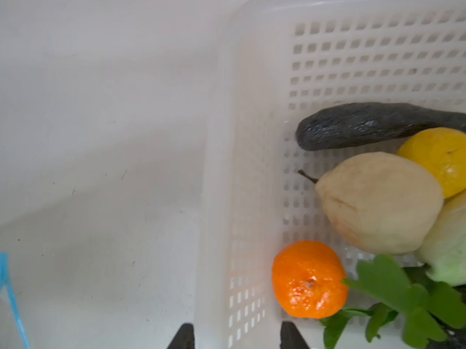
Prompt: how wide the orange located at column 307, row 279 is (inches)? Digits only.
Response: 2.2

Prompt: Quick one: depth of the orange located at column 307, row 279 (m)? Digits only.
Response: 0.183

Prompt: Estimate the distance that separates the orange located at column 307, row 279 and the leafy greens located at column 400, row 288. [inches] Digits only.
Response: 2.4

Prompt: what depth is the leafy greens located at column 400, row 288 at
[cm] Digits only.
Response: 13.4

